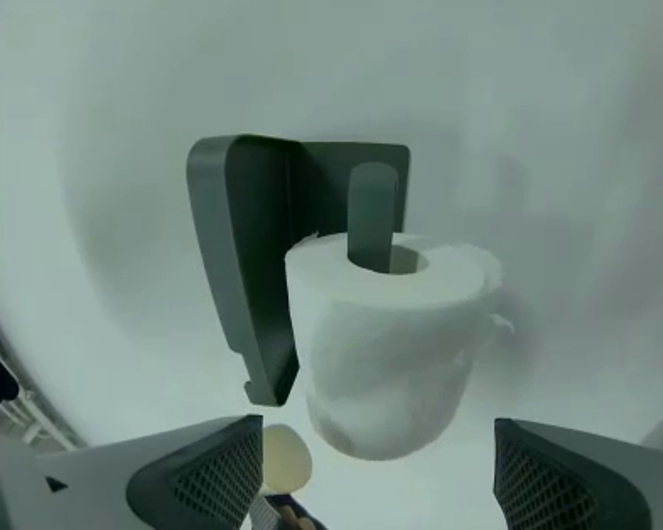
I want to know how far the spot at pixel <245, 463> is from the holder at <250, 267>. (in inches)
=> 3.4
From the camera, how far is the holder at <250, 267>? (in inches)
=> 5.1
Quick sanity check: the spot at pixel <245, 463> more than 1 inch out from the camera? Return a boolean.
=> True
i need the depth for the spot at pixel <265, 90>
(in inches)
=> 6.7
